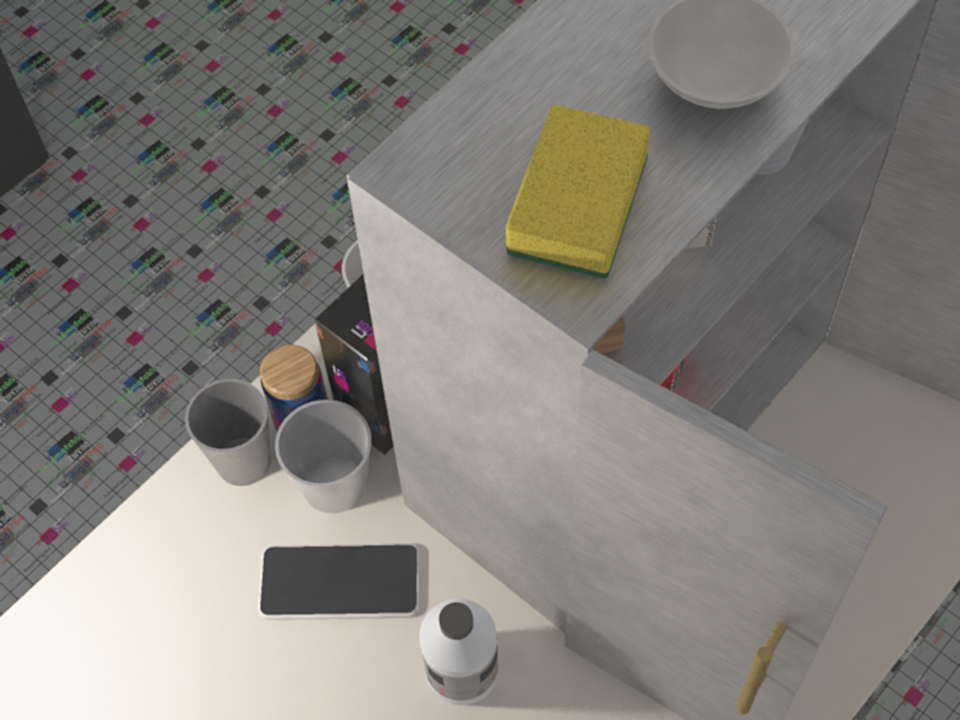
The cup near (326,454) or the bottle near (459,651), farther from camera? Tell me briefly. The cup is further away.
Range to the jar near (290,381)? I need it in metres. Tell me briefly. Maybe 1.47 m.
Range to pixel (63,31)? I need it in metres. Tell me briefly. I'd estimate 3.05 m.
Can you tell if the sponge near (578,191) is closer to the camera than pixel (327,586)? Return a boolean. True
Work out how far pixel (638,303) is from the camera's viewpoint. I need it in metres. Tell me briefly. Looks like 1.20 m.
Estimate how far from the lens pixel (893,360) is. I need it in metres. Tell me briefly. I'd estimate 1.56 m.
